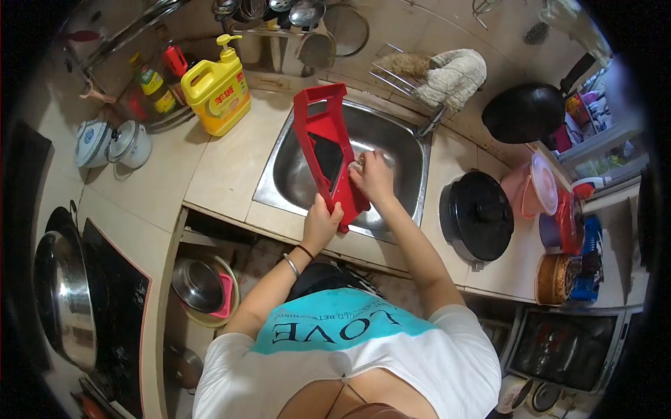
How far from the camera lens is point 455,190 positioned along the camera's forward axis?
1.615 ft

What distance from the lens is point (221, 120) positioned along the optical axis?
1.398 ft

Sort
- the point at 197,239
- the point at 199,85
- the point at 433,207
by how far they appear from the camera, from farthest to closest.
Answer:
the point at 197,239, the point at 433,207, the point at 199,85

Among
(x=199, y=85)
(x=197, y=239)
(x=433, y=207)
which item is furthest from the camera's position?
(x=197, y=239)

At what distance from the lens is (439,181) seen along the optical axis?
0.54 meters

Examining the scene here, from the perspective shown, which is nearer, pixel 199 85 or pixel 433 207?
pixel 199 85

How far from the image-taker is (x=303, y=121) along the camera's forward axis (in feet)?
1.15

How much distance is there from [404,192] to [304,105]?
16.15 inches

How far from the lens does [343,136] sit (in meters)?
0.45

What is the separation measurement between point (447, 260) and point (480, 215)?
6.10 inches

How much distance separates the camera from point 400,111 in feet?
1.85

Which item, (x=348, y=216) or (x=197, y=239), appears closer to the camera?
(x=348, y=216)

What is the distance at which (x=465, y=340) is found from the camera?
0.20m

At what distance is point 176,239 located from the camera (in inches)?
18.31

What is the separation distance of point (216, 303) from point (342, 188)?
0.91m

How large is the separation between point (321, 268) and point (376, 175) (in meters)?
0.21

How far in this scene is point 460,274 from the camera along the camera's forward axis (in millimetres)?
500

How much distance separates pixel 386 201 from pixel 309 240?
17.1 centimetres

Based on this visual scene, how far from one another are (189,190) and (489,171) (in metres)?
0.90

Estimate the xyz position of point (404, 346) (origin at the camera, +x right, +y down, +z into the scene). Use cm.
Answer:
(9.1, 15.3, 20.9)

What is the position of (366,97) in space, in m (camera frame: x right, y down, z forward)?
(0.113, -0.353, 0.553)

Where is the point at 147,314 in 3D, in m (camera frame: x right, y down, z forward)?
(-0.498, 0.269, 0.387)
